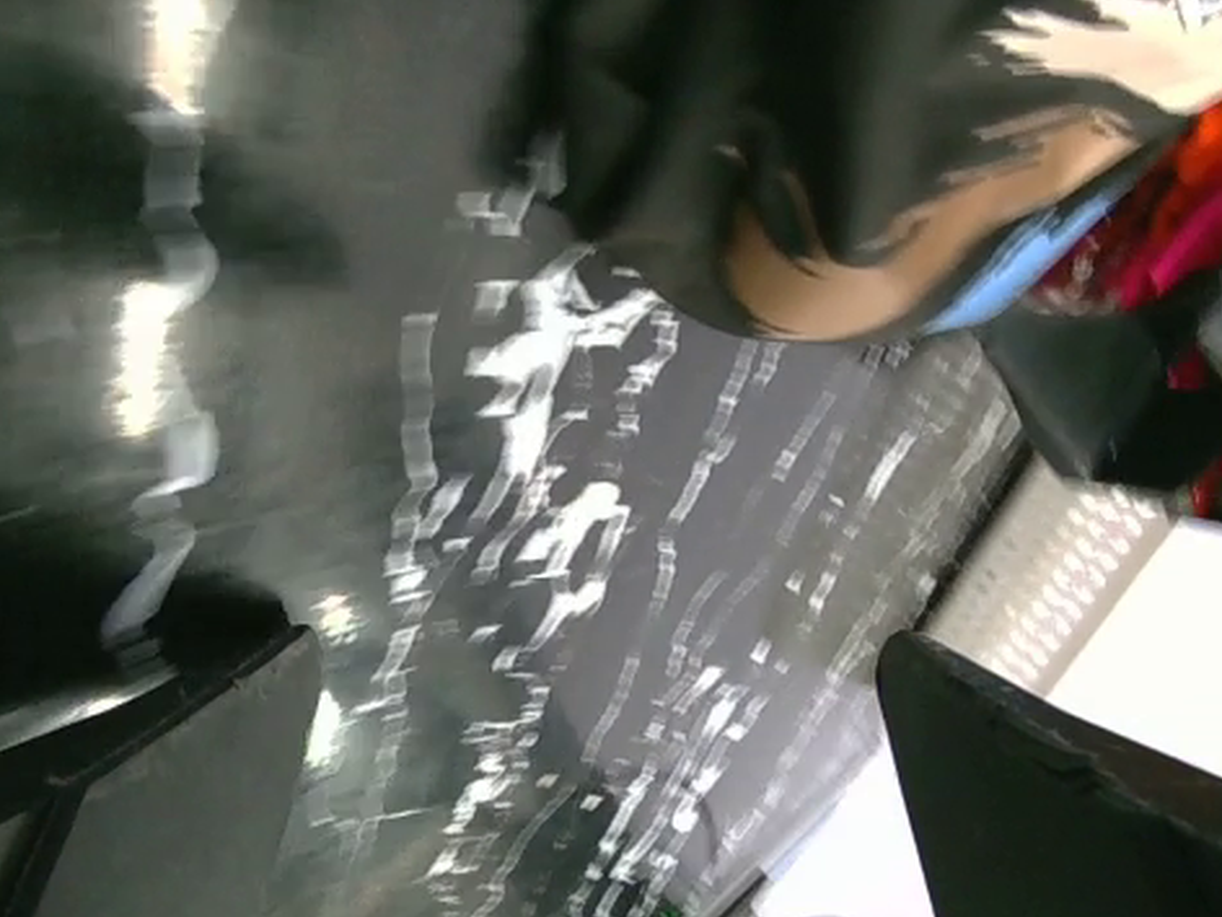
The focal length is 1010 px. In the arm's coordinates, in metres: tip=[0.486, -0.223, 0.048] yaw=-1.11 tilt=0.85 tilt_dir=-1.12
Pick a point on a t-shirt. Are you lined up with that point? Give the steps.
T-shirt: pixel (842, 107)
Spot straight below the gripper: (436, 530)
Offset right in the picture ≈ 0.051 m
Offset up in the picture ≈ 0.063 m
Picture right, in the arm's axes = (cos(yaw), sin(yaw)) = (cos(-1.11), sin(-1.11)) = (0.445, -0.896)
Picture up, in the arm's axes = (-sin(yaw), cos(yaw)) = (0.896, 0.445)
Move = offset right × picture right + offset up × picture up = 0.051 × (0.445, -0.896) + 0.063 × (0.896, 0.445) = (0.079, -0.018) m
Goal = tip + move = (0.486, -0.223) + (0.079, -0.018) = (0.565, -0.241) m
Length of the move = √(0.079² + (-0.018)²) = 0.081 m
Lined up (within 0.02 m)? 0.081 ≥ 0.02, so no
